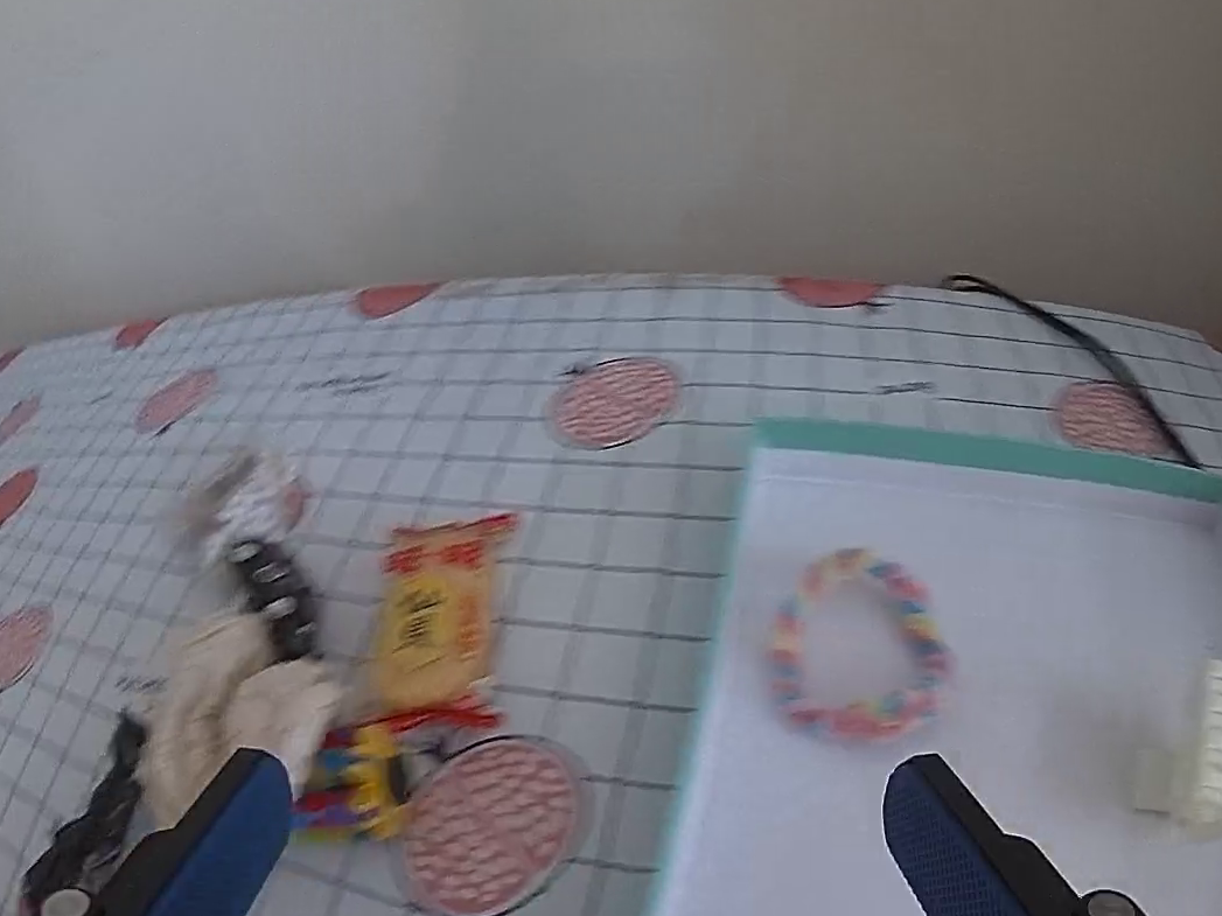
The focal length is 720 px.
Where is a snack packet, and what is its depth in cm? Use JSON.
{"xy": [441, 572], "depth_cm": 26.9}
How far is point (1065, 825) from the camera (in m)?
0.183
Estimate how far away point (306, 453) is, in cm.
37.6
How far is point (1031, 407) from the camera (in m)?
0.303
